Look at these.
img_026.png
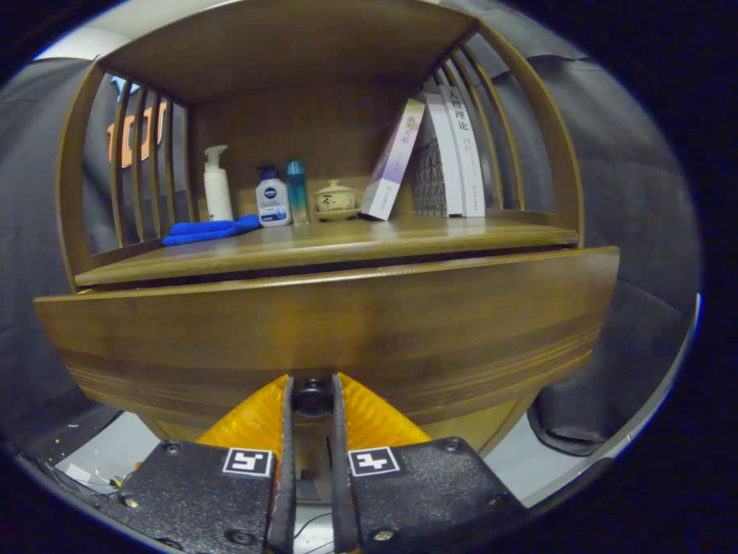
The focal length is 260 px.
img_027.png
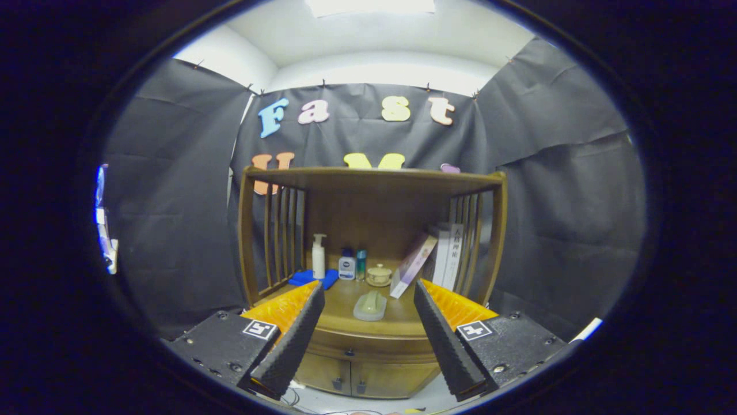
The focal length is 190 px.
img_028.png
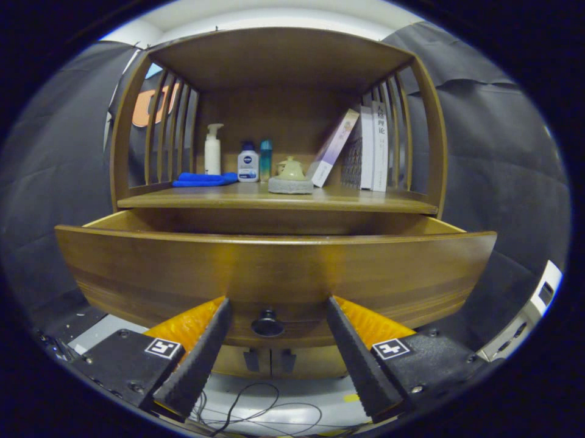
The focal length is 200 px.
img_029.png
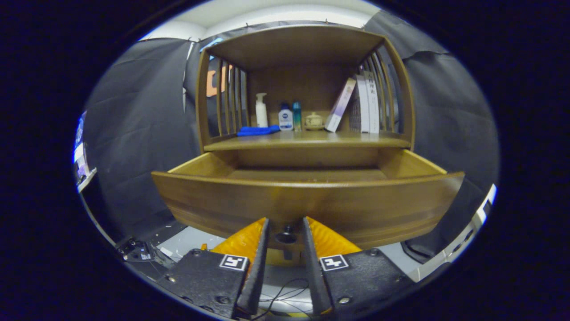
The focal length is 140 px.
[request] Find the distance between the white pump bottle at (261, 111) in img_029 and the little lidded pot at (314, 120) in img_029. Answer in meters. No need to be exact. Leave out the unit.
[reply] 0.22
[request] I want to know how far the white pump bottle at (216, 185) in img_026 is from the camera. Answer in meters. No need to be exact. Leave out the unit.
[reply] 0.38
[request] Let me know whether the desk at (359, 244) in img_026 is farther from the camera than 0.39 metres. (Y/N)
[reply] N
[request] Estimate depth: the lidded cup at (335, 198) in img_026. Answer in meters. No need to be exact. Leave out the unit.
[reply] 0.43
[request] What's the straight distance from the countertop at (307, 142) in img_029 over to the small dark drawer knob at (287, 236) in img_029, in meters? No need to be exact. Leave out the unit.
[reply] 0.22
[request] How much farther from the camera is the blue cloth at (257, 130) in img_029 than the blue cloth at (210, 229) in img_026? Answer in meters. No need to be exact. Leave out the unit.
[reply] 0.17
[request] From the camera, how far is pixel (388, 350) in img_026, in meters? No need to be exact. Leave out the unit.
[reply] 0.14
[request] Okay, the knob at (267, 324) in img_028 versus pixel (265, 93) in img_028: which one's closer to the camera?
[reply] knob at (267, 324) in img_028
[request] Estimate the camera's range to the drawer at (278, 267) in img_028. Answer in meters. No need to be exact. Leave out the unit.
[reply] 0.13
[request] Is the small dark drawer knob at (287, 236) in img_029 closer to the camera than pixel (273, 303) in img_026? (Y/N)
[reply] N
